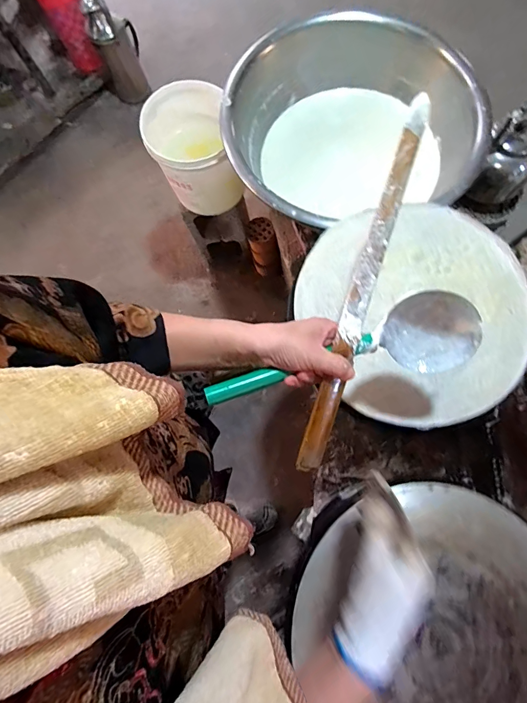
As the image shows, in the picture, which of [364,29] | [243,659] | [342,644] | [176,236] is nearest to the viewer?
[243,659]

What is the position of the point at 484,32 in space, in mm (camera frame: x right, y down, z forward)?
(1139, -1630, 1724)

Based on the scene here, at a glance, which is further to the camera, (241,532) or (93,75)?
(93,75)

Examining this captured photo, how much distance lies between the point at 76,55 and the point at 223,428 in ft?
6.115

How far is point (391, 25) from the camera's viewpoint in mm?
825

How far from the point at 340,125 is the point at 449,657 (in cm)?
120.0

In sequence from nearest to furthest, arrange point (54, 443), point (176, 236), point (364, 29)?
point (54, 443)
point (364, 29)
point (176, 236)

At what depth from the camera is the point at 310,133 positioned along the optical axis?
3.473 ft

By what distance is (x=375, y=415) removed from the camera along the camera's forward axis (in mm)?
558

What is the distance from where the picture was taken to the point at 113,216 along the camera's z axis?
5.972 ft

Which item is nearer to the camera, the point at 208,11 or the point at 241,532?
the point at 241,532

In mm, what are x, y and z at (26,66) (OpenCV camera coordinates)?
(-1075, -1329, 1842)

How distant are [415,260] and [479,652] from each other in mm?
578

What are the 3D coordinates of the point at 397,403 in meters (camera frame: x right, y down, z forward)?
(0.215, 0.081, 0.556)

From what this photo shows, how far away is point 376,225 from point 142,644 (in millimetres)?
416

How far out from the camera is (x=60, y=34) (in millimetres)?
1758

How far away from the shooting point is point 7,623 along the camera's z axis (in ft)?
0.445

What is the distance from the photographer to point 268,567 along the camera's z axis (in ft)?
4.571

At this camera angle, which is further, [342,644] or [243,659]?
[342,644]

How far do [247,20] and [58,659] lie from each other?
2668 millimetres

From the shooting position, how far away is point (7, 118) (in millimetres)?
1889

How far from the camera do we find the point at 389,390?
56.1cm

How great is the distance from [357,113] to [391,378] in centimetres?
84.5
